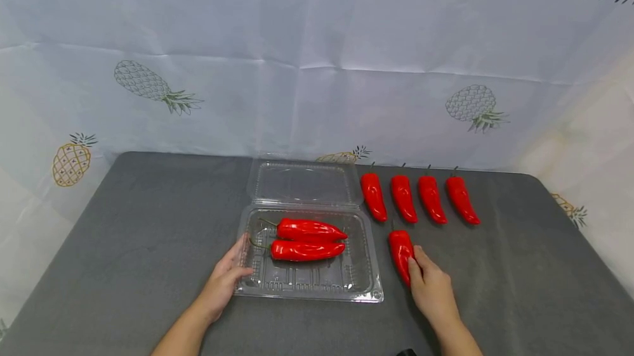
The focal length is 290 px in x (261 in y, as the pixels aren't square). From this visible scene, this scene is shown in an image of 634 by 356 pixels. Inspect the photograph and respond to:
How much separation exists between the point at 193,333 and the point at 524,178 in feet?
2.639

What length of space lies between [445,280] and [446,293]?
2.0 centimetres

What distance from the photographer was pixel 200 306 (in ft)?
1.314

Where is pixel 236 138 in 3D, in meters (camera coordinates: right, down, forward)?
(-0.177, -0.097, 0.626)

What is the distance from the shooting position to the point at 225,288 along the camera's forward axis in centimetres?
41.3

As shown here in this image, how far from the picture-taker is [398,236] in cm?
56.8

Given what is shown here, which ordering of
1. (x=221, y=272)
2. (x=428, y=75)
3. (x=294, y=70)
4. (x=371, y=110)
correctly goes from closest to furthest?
(x=221, y=272), (x=294, y=70), (x=428, y=75), (x=371, y=110)

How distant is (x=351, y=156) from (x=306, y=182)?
0.127 m

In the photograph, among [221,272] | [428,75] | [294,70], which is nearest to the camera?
[221,272]

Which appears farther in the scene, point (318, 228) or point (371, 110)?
point (371, 110)

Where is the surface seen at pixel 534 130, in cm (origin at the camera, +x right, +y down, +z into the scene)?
(45.2, -11.3, 66.0)

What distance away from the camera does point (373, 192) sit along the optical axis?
0.624 meters

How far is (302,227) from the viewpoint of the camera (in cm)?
52.4

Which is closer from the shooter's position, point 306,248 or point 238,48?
point 238,48

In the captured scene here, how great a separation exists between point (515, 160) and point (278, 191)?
1.823ft

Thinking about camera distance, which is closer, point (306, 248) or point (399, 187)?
point (306, 248)

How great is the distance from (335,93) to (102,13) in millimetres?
392

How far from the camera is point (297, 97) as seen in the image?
534mm

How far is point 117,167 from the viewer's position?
23.76 inches

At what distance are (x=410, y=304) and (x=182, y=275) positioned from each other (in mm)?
381

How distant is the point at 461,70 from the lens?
529 millimetres

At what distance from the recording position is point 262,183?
618 millimetres

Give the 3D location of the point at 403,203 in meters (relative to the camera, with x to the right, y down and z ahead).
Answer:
(0.174, 0.057, 0.620)
